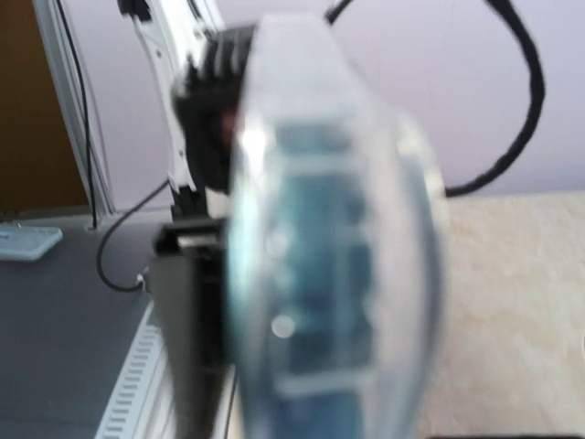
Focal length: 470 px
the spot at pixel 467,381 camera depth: 43 centimetres
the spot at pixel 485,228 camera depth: 66 centimetres
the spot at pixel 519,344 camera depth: 46 centimetres
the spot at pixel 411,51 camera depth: 67 centimetres
